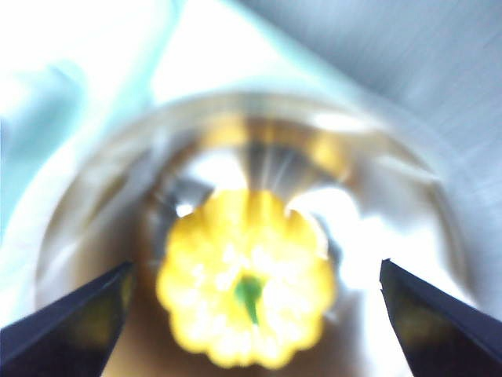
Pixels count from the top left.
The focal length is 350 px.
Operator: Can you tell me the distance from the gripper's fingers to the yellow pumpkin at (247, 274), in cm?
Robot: about 2.7 cm
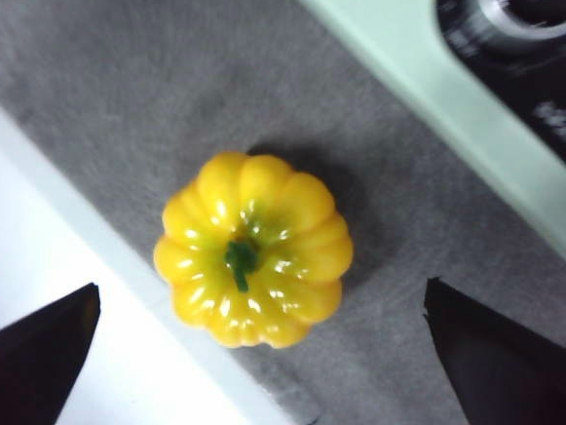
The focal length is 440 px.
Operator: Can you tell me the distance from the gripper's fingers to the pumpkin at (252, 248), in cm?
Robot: about 4.6 cm
